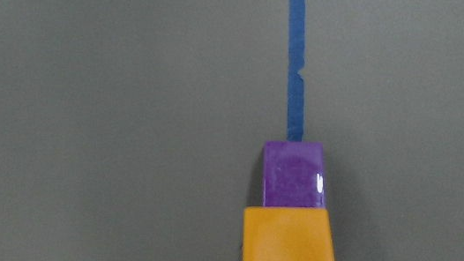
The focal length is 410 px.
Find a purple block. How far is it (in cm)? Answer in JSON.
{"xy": [295, 175], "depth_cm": 20.1}
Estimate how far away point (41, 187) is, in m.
0.237
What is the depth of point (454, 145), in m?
0.233
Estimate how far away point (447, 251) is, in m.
0.223
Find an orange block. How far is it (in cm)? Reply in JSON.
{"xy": [288, 260], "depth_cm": 14.9}
